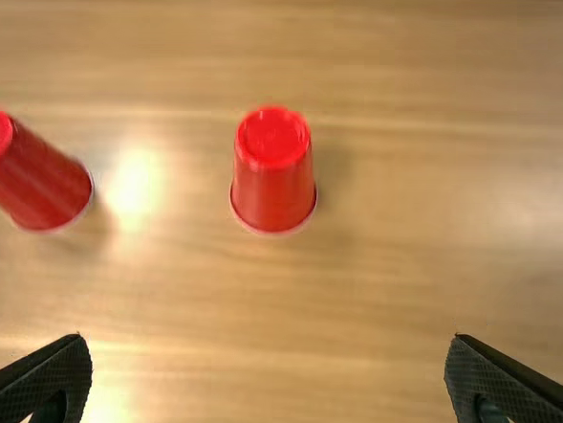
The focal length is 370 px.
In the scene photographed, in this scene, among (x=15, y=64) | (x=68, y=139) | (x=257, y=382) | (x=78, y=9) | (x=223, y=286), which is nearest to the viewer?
(x=257, y=382)

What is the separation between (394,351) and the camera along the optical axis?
13.94 inches

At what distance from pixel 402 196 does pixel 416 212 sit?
23 mm

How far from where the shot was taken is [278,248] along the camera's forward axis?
390 mm

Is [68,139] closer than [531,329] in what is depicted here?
No

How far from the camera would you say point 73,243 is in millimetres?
387

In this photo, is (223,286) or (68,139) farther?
(68,139)

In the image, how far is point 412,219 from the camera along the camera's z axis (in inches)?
15.94

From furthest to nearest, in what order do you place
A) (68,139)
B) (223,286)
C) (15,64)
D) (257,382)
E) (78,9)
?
(78,9), (15,64), (68,139), (223,286), (257,382)

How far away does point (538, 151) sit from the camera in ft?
1.44

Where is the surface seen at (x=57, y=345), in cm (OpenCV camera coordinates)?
(-5.1, 3.1, 8.1)

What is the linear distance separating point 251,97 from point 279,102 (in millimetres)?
35

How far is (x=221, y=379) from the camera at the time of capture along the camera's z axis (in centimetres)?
34.1

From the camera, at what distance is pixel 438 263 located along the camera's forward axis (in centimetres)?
38.7

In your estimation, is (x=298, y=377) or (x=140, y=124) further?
(x=140, y=124)

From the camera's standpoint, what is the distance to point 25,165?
0.32 metres

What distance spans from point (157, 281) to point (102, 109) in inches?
9.17

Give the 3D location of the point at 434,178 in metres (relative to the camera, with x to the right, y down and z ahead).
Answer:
(0.171, -0.037, 0.423)

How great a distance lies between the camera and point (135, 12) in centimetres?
51.1

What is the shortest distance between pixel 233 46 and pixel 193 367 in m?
0.40

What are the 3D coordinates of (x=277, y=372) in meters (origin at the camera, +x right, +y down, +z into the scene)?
(-0.004, 0.152, 0.345)

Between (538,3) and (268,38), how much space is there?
1.229 ft

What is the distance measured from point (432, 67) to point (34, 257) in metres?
0.52
